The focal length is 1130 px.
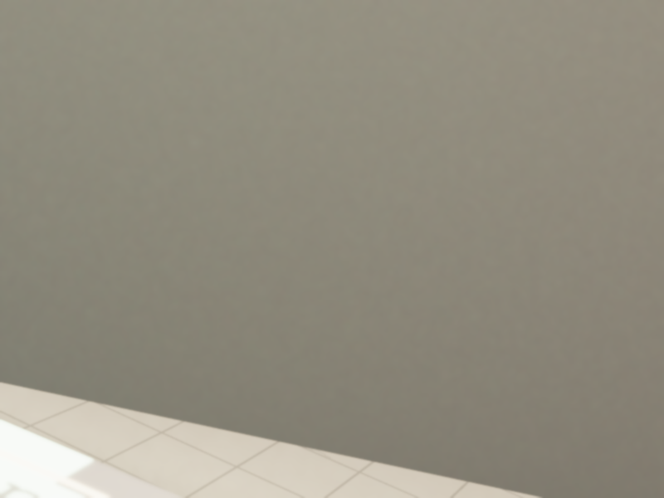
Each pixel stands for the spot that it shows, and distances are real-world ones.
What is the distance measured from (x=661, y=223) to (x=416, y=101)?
79 mm

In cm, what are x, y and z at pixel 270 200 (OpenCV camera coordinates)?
(-1.8, -1.4, 33.0)

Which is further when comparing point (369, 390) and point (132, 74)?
point (369, 390)

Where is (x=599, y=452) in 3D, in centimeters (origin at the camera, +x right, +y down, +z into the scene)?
(8.2, 6.2, 34.6)

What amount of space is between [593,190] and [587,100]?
26mm

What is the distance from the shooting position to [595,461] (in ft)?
1.139

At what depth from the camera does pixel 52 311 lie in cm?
34.3

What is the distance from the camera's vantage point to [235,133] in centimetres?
32.5

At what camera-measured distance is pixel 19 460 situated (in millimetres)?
156

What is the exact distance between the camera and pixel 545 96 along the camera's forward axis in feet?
1.044

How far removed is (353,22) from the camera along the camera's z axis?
1.034 ft

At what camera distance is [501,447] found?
348 mm

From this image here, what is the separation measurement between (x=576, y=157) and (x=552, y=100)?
0.018m

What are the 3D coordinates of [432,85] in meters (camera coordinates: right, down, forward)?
(0.028, -0.046, 0.319)

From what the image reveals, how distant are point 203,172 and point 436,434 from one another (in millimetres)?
107

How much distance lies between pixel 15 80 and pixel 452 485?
0.582ft

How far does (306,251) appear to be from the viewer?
0.334 metres

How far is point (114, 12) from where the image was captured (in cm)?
31.8

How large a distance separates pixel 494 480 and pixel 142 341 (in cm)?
11.7

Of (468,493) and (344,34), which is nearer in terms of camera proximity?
(344,34)

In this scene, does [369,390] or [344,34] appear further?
[369,390]
